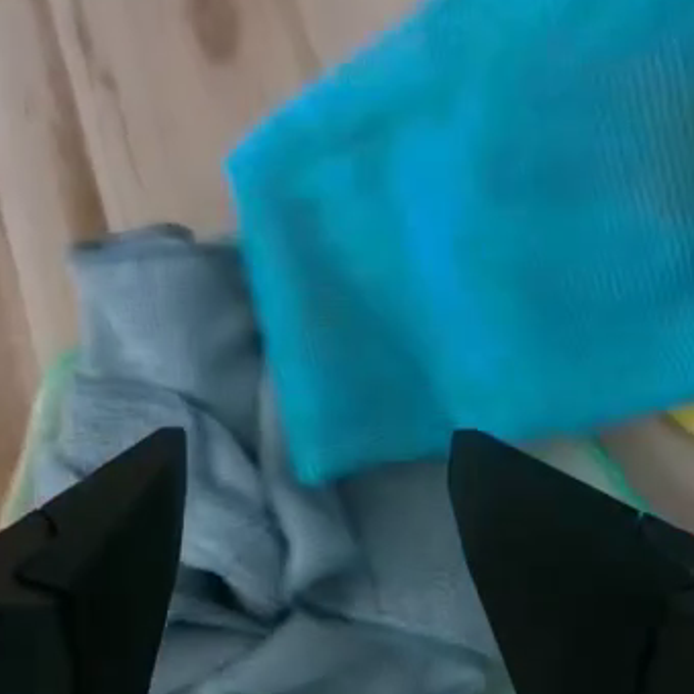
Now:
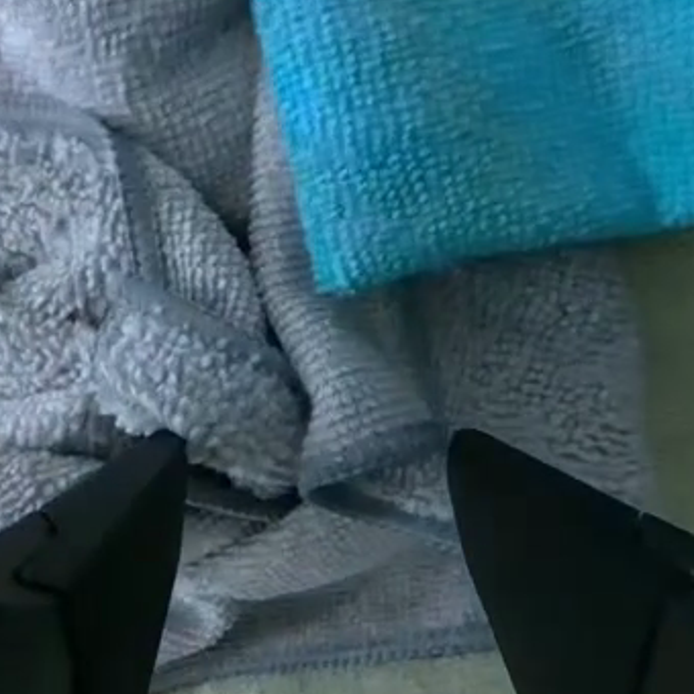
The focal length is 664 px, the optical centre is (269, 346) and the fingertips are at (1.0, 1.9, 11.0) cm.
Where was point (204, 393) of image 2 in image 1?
[236, 543]
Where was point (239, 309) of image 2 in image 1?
[253, 499]
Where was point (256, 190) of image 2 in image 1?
[262, 436]
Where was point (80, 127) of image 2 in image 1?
[167, 399]
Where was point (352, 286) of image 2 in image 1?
[317, 478]
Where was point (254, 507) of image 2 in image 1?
[257, 623]
